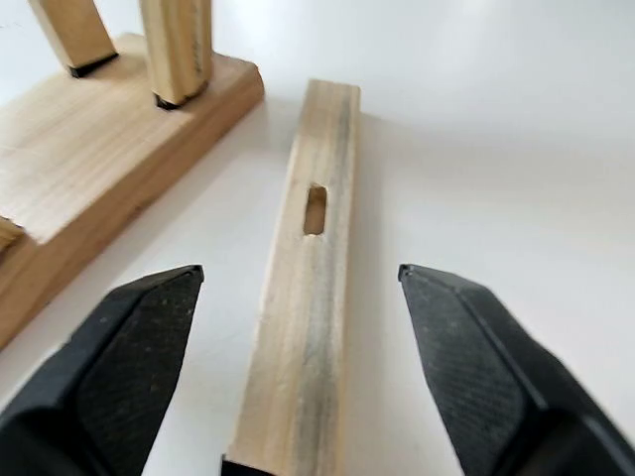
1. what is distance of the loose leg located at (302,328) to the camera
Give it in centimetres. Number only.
10.8
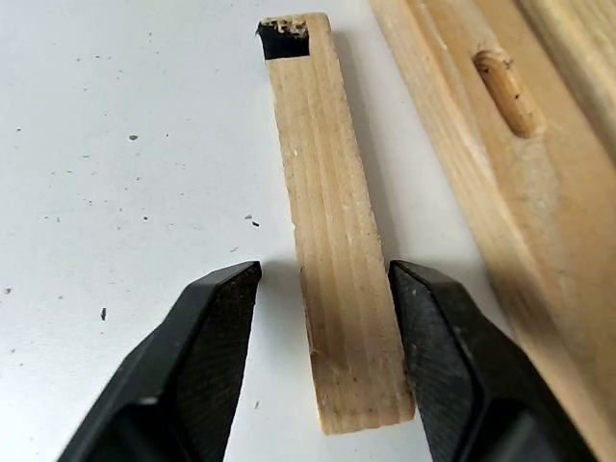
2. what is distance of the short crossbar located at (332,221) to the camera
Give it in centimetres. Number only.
9.6
